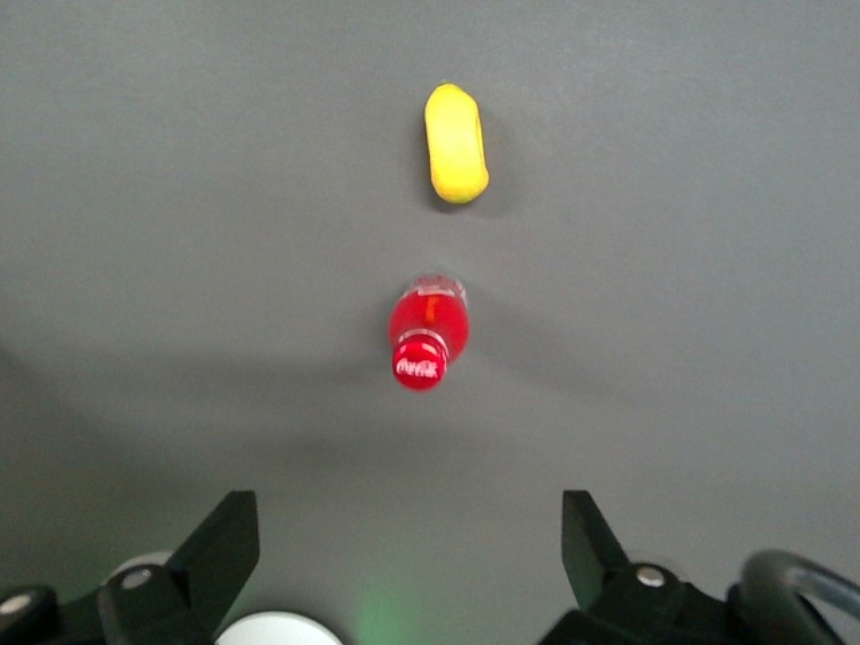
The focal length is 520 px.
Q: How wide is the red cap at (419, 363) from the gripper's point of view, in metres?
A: approx. 0.027 m
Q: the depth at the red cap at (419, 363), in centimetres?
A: approx. 25.5 cm
